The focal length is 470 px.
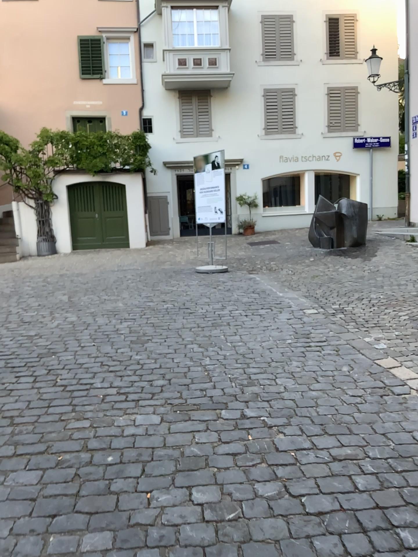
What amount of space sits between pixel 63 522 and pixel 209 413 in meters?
1.13

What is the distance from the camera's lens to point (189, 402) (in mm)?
3027

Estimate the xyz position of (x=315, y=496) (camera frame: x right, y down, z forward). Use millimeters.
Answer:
(472, 981, 2047)

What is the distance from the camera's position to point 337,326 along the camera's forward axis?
467 centimetres

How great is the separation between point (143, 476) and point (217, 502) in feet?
1.33

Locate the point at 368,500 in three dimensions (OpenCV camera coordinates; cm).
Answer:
(69, 98, 201)

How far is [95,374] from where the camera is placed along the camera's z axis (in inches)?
141

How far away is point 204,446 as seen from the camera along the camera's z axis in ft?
8.13

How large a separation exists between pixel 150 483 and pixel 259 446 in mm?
619

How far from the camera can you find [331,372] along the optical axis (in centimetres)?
346

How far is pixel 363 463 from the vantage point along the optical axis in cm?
229

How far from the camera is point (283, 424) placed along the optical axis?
8.84 feet

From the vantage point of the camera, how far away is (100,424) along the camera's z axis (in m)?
2.76

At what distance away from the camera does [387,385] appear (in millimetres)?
3191

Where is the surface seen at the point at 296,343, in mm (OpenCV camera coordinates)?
(787, 639, 4176)

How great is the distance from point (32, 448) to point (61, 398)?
2.14ft
